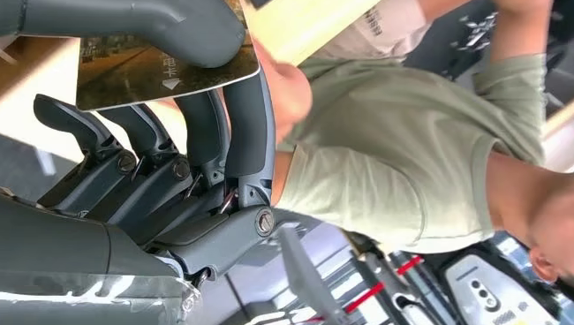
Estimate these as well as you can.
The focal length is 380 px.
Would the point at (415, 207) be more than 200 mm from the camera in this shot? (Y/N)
Y
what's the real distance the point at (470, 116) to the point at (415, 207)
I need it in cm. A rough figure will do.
~19 cm
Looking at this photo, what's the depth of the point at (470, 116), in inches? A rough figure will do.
~24 in
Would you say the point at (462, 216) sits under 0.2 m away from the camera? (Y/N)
N
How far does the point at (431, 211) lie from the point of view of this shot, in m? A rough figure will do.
~0.56 m
